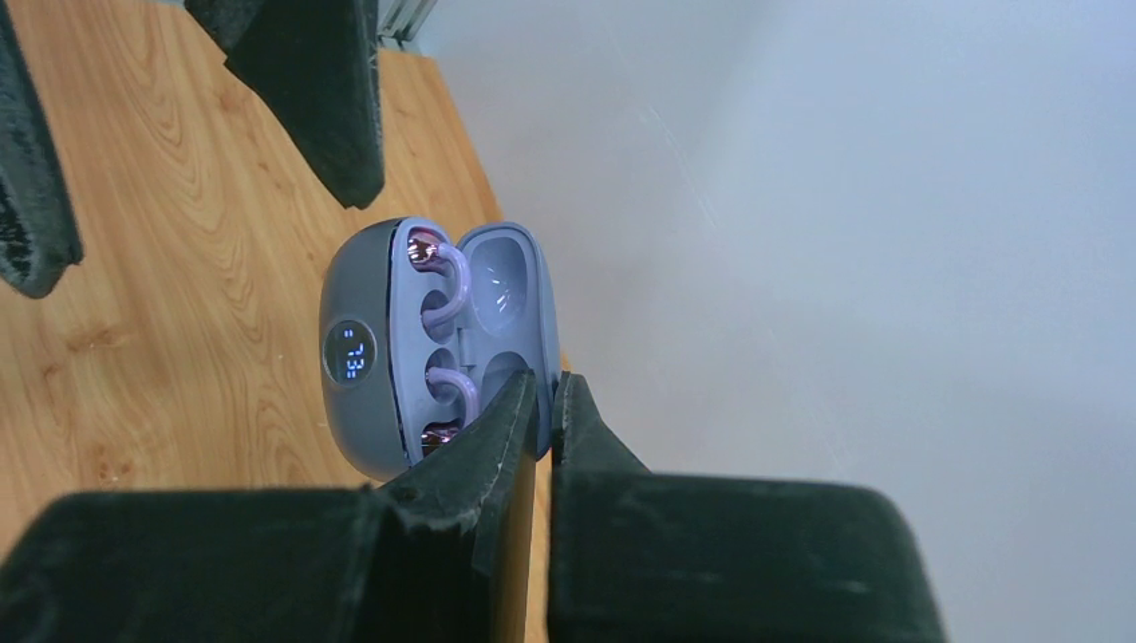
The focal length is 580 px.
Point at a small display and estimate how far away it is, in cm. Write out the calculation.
Pixel: (348, 342)
Edge pixels: (349, 320), (349, 385)
Apparent size = 385 - 320 = 65 px
Real size ≈ 1.4 cm
Distance from the camera = focal length × real size / apparent size = 580 × 1.4 / 65 = 12.5 cm
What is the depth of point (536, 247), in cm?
14.7
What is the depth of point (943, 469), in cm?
43.7
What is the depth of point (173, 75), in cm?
50.6
